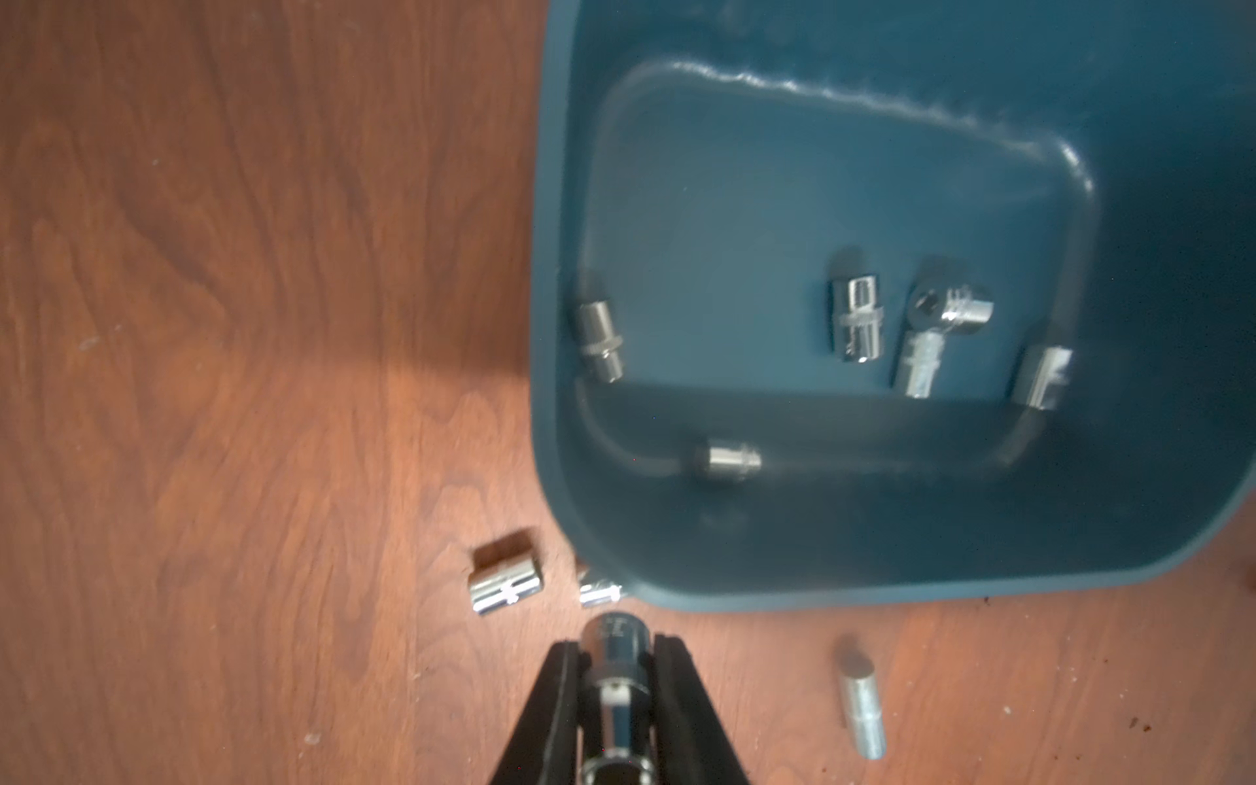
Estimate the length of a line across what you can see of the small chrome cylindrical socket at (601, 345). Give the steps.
Actual size ≈ 2.7 cm
Edges: (595, 301), (606, 382)
Size in the image = sqrt((606 - 595)^2 + (382 - 301)^2) = 82 px
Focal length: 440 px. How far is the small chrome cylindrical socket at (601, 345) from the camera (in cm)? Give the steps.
Depth = focal length * actual size / size in the image = 440 * 2.7 / 82 = 14.5 cm
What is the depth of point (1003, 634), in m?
0.238
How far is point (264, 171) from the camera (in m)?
0.138
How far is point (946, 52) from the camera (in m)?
0.143
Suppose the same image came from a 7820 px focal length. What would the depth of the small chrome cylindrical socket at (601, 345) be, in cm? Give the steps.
Depth = focal length * actual size / size in the image = 7820 * 2.7 / 82 = 257.5 cm
